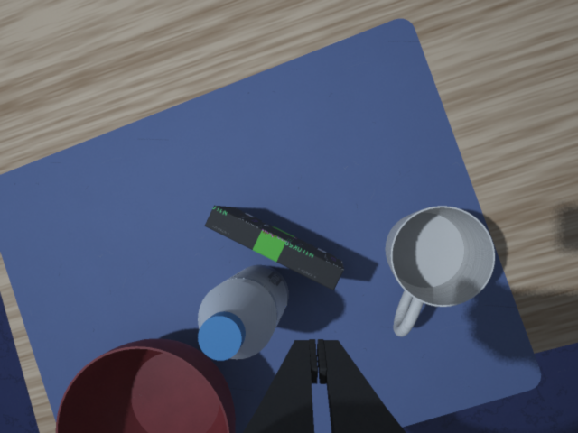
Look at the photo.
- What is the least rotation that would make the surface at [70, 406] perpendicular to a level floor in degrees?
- Roughly 4 degrees.
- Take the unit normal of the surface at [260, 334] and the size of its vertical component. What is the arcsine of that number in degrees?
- Roughly 30 degrees.
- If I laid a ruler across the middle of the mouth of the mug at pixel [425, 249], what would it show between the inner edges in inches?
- Roughly 3 inches.
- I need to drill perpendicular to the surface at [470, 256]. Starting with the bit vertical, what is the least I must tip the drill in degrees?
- Roughly 86 degrees.
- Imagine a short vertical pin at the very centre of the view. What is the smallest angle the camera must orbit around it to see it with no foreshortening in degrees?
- Roughly 84 degrees.
